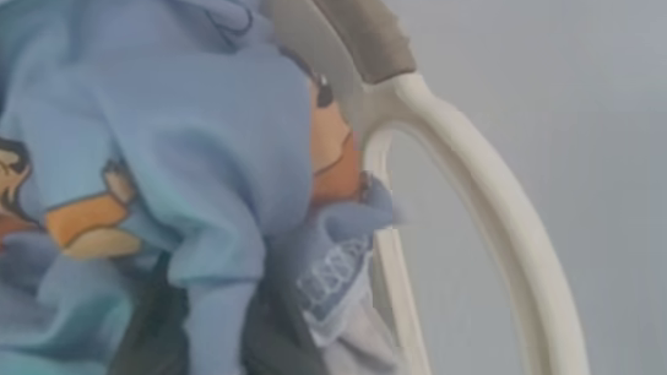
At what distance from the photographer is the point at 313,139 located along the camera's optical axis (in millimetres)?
98

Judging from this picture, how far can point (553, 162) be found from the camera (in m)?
0.351

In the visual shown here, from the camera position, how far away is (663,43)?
0.423 m

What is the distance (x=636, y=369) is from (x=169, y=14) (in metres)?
0.333

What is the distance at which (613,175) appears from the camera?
0.371m

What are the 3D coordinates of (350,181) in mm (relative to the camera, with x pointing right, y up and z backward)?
(3, 1, -106)

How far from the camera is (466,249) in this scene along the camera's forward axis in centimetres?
31.4

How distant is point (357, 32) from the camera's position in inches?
5.34

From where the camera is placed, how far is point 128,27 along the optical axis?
0.102 m

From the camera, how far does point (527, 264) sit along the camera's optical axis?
0.122 metres

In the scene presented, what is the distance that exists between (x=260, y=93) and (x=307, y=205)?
0.018 metres

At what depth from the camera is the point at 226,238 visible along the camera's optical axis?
0.081m

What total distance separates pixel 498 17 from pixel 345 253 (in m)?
0.293

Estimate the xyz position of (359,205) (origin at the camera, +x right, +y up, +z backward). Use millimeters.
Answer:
(5, -3, -107)

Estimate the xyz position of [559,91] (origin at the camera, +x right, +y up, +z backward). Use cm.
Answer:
(13.0, 5.5, -36.7)
